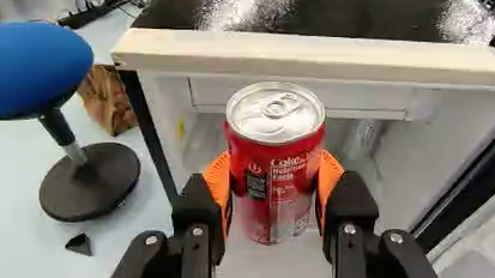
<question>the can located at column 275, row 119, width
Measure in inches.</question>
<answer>1.8 inches</answer>
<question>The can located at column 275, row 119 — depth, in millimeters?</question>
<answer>144 millimeters</answer>
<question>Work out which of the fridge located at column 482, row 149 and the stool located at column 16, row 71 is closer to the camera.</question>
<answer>The fridge</answer>
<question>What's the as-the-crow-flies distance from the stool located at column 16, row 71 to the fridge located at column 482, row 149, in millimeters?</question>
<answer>841 millimeters</answer>
